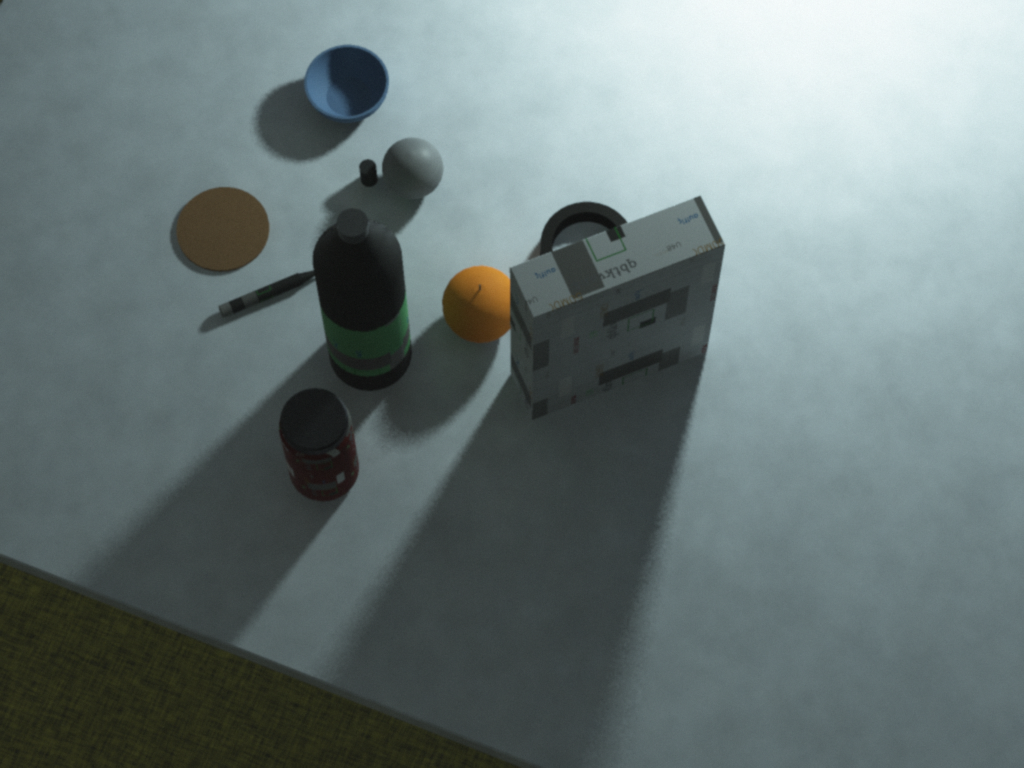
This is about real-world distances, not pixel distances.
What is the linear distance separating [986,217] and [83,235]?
3.219 feet

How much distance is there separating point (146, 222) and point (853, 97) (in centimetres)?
79.2

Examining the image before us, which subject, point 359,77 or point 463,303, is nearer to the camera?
point 463,303

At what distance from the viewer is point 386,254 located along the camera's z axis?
7.907 feet

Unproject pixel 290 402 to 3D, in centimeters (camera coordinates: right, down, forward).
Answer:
(-22.0, 1.8, 247.2)

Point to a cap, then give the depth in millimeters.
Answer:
[368,173], 2699 millimeters

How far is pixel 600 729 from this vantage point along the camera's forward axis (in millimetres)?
2491

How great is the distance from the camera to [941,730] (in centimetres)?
248.9

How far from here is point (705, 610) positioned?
2538mm

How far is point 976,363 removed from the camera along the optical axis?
8.672 ft

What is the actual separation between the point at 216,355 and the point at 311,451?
0.808ft

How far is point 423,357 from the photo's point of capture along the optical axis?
8.687ft

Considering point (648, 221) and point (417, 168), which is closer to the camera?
point (648, 221)

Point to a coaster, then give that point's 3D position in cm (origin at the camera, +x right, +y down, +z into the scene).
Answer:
(222, 229), at (-31.4, -16.8, 270.3)

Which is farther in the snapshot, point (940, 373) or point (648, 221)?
point (940, 373)

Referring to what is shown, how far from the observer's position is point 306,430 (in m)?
2.461

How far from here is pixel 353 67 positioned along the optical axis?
9.093 ft

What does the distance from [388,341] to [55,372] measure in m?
0.376

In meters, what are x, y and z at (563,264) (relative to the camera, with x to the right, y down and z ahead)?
(0.050, -0.115, 2.400)
